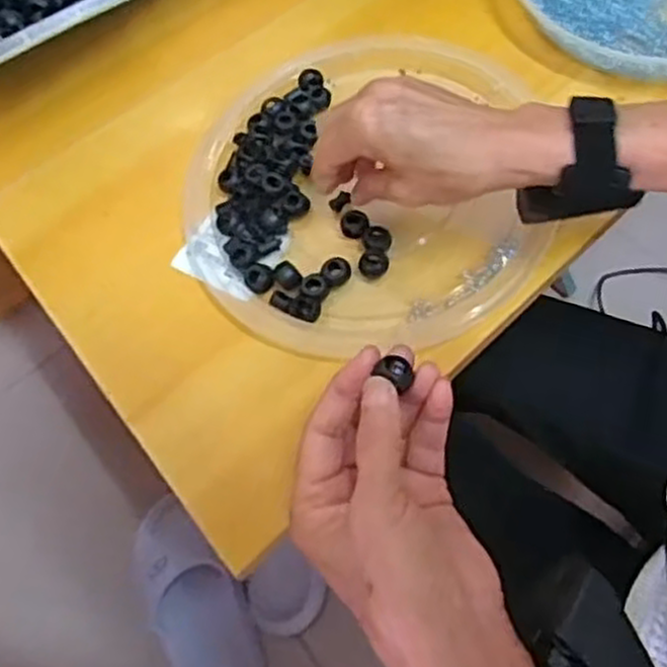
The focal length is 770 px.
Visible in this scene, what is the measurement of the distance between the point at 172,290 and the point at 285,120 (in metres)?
0.131

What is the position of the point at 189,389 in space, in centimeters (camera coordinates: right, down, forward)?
(-7.6, 2.5, 47.9)

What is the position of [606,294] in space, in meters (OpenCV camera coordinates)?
(0.351, -0.049, 0.955)

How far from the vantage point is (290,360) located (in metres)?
0.471

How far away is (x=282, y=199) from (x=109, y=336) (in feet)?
0.414

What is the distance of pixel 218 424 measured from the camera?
467 mm

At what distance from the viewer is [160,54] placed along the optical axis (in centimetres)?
58.5

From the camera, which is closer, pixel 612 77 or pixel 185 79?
pixel 612 77

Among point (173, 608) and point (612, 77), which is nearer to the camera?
point (612, 77)

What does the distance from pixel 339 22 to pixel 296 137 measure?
5.49 inches

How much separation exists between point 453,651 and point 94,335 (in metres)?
0.290

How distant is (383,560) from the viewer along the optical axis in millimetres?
316

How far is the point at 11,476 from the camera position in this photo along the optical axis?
110.9cm

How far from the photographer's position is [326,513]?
351mm

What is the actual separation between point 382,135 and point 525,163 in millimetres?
76

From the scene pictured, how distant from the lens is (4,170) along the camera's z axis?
564 millimetres

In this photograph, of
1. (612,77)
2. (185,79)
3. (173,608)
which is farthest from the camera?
(173,608)

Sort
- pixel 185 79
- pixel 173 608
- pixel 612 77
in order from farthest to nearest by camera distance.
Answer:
1. pixel 173 608
2. pixel 185 79
3. pixel 612 77

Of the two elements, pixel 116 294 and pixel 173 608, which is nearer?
pixel 116 294

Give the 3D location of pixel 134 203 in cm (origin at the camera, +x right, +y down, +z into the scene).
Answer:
(-12.9, -9.2, 54.7)

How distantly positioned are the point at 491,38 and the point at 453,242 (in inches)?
7.26

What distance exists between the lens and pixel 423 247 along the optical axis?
48.2cm

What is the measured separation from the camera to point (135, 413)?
48.1 cm
